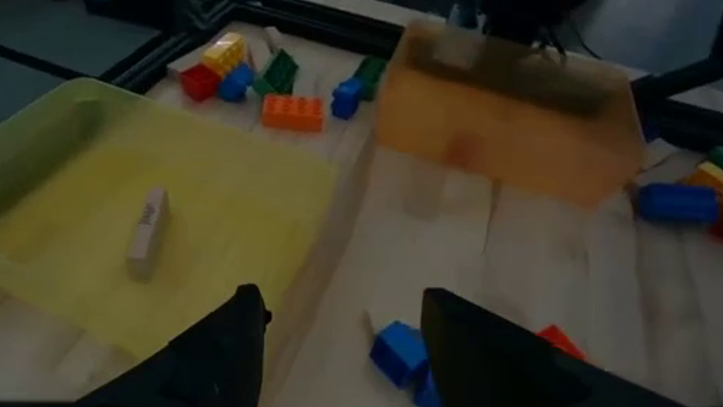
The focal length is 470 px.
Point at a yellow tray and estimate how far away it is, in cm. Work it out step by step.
Position in the image: (23, 205)
Edge pixels: (55, 314), (159, 104)
Span in pixels = √((159 - 55)² + (314 - 104)²) = 234 px
Real span ≈ 19.0 cm
Distance = focal length · real span / span in pixels = 470 · 19.0 / 234 = 38.2 cm
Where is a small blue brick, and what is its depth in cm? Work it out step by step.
Position in the image: (399, 349)
Edge pixels: (381, 331), (420, 373)
Span in pixels = √((420 - 381)² + (373 - 331)²) = 57 px
Real span ≈ 3.6 cm
Distance = focal length · real span / span in pixels = 470 · 3.6 / 57 = 29.7 cm
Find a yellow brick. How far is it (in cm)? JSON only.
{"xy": [710, 176], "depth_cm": 47.3}
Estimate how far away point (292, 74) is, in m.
0.538
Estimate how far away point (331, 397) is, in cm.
31.2
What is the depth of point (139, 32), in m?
2.355
